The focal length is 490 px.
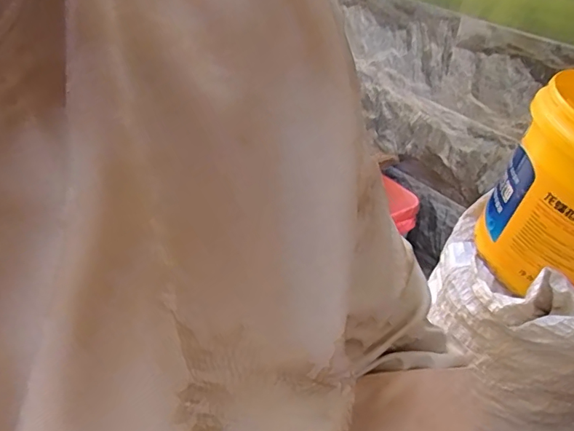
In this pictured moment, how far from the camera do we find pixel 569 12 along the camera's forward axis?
0.800m

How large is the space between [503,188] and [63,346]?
681 millimetres

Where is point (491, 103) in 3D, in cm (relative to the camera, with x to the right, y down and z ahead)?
(42.1, -23.1, 95.7)

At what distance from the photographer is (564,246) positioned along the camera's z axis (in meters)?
0.606

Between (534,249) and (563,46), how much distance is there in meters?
0.400

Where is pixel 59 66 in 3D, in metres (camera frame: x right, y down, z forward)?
(-0.055, -0.037, 0.123)

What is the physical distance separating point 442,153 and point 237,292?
3.380 feet

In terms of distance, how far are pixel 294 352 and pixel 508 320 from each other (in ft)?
1.804

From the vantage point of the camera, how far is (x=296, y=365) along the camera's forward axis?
0.171m

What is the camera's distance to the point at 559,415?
65.2cm

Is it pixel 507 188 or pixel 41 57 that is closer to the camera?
pixel 41 57

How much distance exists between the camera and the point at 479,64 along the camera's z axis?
3.104ft

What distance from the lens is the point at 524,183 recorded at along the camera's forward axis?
634mm

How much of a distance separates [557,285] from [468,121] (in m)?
0.499

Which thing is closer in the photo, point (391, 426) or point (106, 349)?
point (106, 349)

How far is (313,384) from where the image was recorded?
17.9cm

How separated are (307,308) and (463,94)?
0.970 metres

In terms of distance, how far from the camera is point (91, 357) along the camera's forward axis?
112 mm

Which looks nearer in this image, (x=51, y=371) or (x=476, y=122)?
(x=51, y=371)

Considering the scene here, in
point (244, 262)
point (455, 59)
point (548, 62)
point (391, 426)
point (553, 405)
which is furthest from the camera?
point (455, 59)

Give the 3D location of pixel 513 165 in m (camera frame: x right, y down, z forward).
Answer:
(0.326, -0.071, 0.668)

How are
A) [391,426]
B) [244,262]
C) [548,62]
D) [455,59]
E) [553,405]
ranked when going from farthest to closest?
[455,59] → [548,62] → [553,405] → [391,426] → [244,262]

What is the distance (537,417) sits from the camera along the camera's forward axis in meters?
0.667
